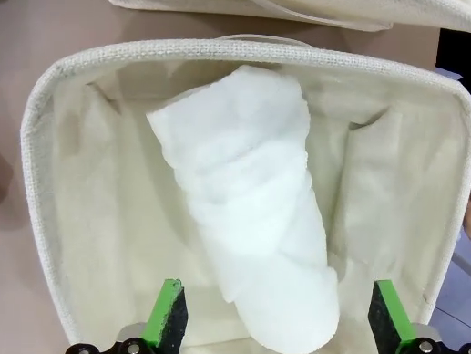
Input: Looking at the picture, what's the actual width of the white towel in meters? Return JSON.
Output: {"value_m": 0.072}
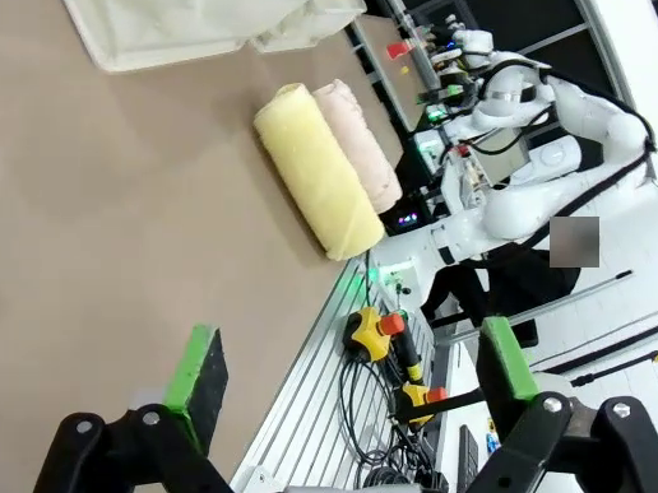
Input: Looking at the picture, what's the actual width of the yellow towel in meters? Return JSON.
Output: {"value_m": 0.081}
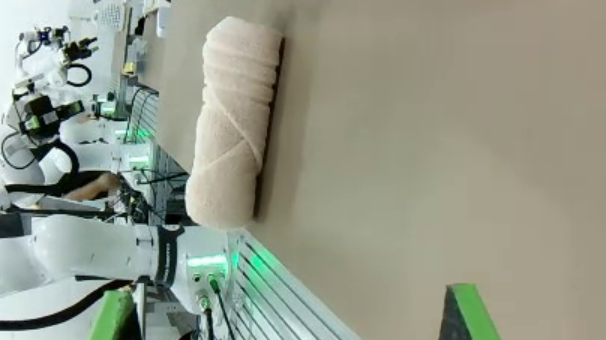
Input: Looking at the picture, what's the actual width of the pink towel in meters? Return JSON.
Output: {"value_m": 0.071}
